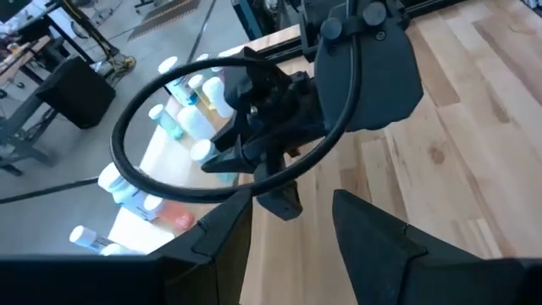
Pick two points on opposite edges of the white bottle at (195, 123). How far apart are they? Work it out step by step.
Actual size: about 3.5 cm
Endpoints: (187, 132), (204, 115)
Apparent size = sqrt((204 - 187)^2 + (132 - 115)^2) = 24 px
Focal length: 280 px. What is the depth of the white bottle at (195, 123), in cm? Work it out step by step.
Distance from the camera = focal length * actual size / apparent size = 280 * 3.5 / 24 = 40.8 cm
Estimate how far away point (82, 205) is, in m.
2.131
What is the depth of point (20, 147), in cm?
273.5
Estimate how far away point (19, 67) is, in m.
2.148
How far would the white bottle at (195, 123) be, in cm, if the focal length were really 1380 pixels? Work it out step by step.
Distance from the camera = focal length * actual size / apparent size = 1380 * 3.5 / 24 = 201.2 cm
